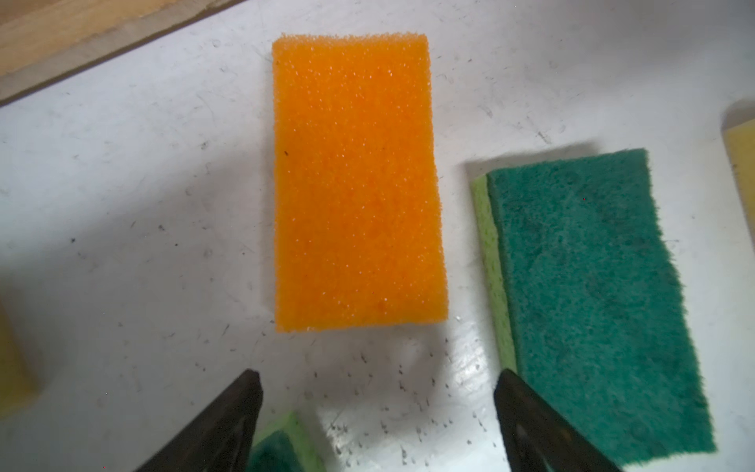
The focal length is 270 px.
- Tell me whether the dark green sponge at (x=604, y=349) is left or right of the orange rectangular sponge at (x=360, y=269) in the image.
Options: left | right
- right
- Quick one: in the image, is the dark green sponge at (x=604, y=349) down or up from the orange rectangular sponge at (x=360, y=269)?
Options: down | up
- down
